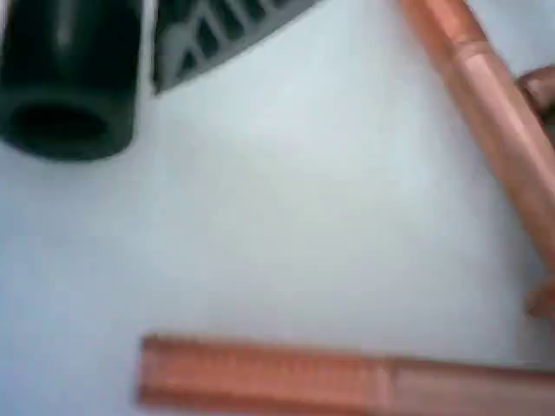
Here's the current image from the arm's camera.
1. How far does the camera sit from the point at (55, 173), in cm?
14.9cm
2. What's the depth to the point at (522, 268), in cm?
15.5cm
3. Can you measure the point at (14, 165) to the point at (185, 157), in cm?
6.5cm
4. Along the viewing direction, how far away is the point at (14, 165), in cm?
14.8cm
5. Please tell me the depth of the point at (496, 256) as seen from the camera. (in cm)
15.4cm
